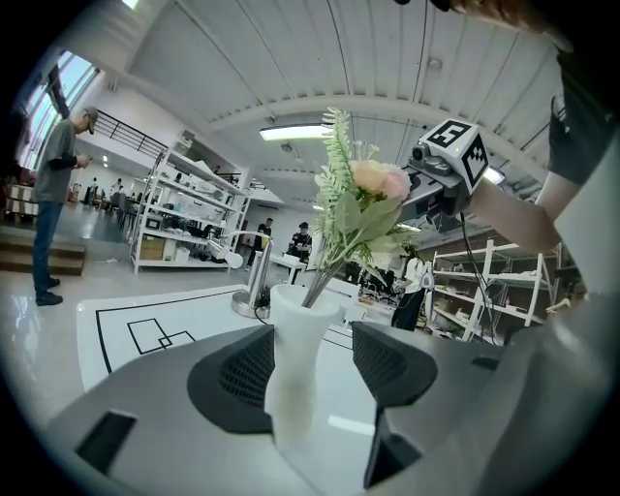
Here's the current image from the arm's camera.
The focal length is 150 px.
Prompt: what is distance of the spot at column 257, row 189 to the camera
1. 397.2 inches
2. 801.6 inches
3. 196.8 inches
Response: 3. 196.8 inches

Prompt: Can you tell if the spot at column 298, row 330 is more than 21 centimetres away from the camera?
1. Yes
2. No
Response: 2. No

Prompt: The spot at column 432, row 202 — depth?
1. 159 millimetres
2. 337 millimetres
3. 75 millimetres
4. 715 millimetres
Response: 1. 159 millimetres

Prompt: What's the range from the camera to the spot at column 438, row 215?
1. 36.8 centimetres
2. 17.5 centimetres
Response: 2. 17.5 centimetres

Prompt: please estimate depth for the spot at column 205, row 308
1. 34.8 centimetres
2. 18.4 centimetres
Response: 1. 34.8 centimetres

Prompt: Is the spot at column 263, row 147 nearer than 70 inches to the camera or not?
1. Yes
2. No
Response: 2. No

